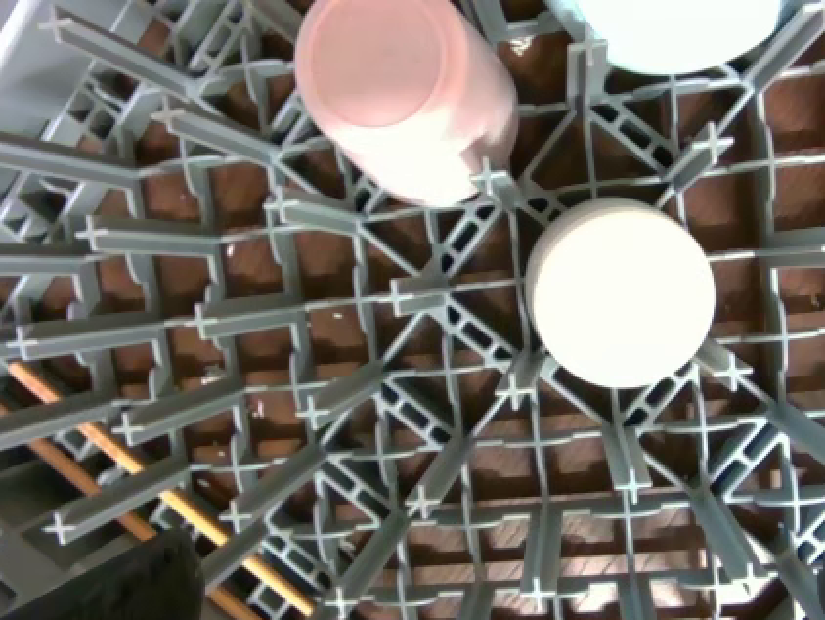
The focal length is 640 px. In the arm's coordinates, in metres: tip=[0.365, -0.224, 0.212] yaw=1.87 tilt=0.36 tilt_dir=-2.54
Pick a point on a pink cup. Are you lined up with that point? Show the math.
Pink cup: pixel (401, 77)
Spot straight below the gripper: (554, 385)
Offset right in the picture ≈ -0.044 m
Offset up in the picture ≈ 0.109 m
Picture right, in the arm's axes = (cos(yaw), sin(yaw)) = (cos(1.87), sin(1.87)) = (-0.295, 0.956)
Picture up, in the arm's axes = (-sin(yaw), cos(yaw)) = (-0.956, -0.295)
Move = offset right * picture right + offset up * picture up = -0.044 * (-0.295, 0.956) + 0.109 * (-0.956, -0.295) = (-0.091, -0.074) m
New position = tip + move = (0.365, -0.224) + (-0.091, -0.074) = (0.274, -0.298) m
Length of the move = sqrt((-0.091)^2 + (-0.074)^2) = 0.117 m
Lined up (within 0.02 m)? 0.117 >= 0.02, so no
